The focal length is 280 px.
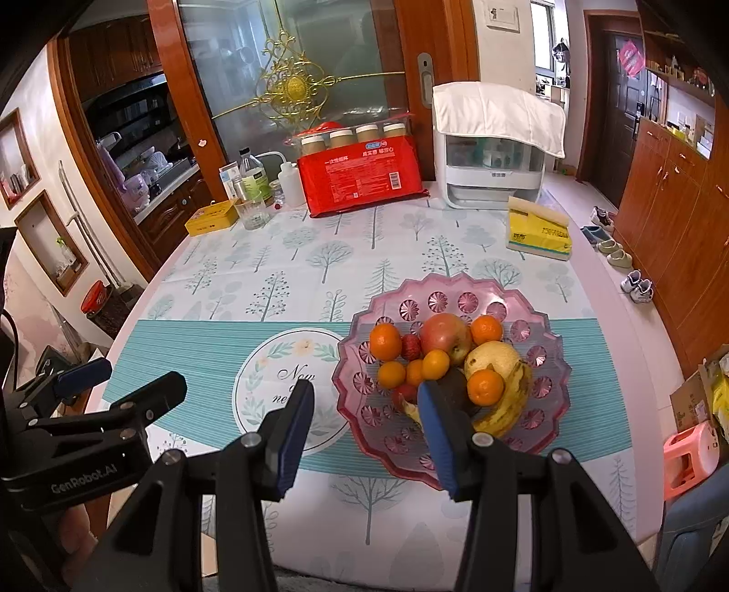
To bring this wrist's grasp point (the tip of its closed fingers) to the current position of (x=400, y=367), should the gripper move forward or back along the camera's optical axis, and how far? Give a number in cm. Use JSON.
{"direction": "forward", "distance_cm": 19.3}

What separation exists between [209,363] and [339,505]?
12.58 inches

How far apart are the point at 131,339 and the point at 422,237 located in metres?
0.725

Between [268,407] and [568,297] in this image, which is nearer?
[268,407]

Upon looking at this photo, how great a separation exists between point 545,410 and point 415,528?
0.195 m

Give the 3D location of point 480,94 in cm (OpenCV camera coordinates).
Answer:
(23.3, -44.4, 39.8)

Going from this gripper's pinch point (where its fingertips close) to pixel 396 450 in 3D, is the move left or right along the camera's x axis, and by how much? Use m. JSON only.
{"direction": "right", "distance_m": 0.030}

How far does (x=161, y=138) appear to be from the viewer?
151.4cm

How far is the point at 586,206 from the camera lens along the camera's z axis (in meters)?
1.844

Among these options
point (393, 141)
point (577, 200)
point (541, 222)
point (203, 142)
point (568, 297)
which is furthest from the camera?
point (577, 200)

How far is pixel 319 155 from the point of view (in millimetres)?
565

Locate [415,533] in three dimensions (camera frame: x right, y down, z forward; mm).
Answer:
(56, 243, 235)

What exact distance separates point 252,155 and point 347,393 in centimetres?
82.3

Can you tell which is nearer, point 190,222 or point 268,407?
point 268,407

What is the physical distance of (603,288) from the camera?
0.395 m

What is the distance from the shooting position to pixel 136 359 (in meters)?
0.458

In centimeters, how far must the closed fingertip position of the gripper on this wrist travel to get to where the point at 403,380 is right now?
20.1

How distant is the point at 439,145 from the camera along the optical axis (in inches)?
20.04

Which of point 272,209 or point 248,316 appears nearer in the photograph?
point 248,316

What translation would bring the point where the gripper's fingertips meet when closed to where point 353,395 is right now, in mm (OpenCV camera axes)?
(-14, 53, 168)

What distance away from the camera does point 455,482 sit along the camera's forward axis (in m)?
0.067

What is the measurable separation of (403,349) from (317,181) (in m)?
0.467

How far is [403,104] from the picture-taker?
1.979 feet

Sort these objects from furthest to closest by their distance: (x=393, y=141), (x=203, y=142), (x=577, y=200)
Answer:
(x=577, y=200) → (x=203, y=142) → (x=393, y=141)

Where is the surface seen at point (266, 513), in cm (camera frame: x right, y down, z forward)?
(-12.3, 24.8, 26.5)

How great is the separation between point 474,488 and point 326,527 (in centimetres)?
28.1

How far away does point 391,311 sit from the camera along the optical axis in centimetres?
37.4
